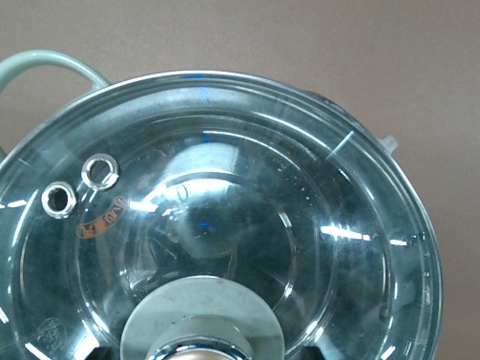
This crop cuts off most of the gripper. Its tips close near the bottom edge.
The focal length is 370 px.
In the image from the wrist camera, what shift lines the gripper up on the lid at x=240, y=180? 1.6 cm to the right and 7.9 cm up
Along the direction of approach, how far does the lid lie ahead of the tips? 3.5 cm
